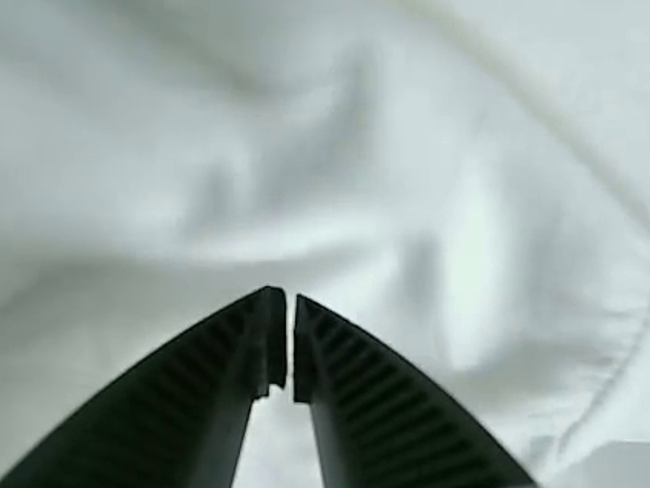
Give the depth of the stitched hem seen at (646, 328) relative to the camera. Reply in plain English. Maybe 0.193 metres.
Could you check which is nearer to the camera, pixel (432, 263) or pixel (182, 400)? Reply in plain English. Pixel (182, 400) is closer.
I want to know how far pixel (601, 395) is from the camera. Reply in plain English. I'd say 0.198 metres.
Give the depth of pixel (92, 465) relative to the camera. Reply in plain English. The camera is 0.089 metres from pixel (92, 465).
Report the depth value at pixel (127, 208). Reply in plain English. Maybe 0.181 metres.
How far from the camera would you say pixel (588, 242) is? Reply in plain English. It's about 0.186 metres away.
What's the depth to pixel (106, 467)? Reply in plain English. Looks like 0.089 metres.
